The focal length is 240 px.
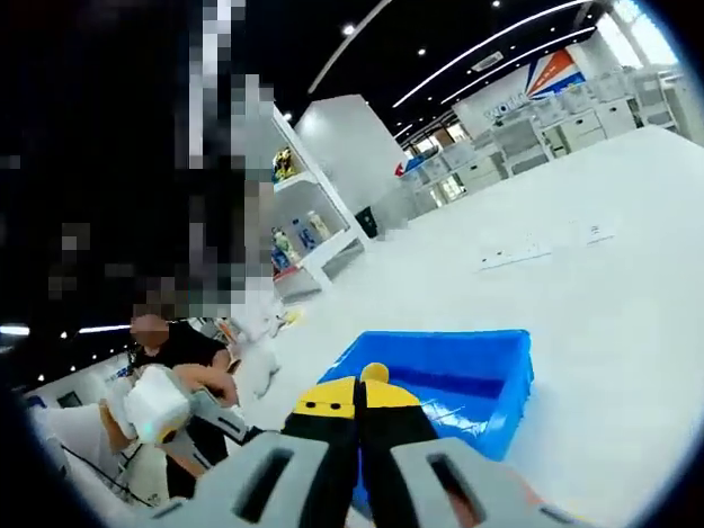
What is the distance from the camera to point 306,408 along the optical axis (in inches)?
2.84

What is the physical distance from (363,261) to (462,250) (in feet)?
1.897

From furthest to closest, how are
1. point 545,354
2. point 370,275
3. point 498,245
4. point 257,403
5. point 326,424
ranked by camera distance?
point 370,275 > point 257,403 > point 498,245 > point 545,354 > point 326,424

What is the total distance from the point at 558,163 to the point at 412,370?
2.622 feet

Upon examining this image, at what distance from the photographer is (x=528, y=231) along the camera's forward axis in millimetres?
373

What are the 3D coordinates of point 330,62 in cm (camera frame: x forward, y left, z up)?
(213.3, 30.8, 247.1)

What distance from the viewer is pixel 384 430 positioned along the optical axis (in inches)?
2.47

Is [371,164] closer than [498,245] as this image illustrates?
No

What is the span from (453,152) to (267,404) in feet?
8.404

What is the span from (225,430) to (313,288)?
3.318 feet

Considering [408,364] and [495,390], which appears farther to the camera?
[408,364]

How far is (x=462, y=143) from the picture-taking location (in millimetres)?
2054

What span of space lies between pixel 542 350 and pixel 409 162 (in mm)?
2755

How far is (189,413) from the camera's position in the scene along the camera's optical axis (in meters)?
0.148

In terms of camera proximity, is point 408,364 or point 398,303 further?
point 398,303

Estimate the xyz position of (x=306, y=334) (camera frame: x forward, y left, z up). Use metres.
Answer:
(0.695, 0.138, -0.215)

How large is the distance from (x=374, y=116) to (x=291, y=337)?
136.48 inches

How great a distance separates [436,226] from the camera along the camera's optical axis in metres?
0.801

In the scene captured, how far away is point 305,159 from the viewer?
1.157 meters

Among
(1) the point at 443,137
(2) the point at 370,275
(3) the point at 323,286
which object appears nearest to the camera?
(2) the point at 370,275

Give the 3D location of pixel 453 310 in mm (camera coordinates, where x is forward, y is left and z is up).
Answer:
(355, -163, -75)

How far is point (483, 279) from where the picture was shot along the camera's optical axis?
363mm

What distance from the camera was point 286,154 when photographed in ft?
3.810
